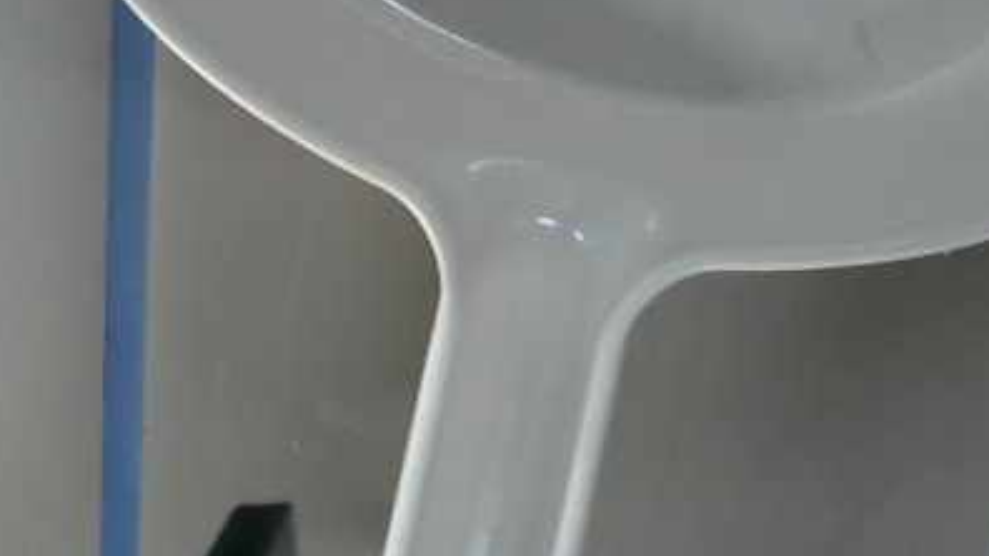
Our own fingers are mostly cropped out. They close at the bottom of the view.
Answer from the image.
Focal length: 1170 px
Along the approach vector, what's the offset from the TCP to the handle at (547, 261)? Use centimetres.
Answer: 6.1
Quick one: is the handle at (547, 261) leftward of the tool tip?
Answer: Yes.
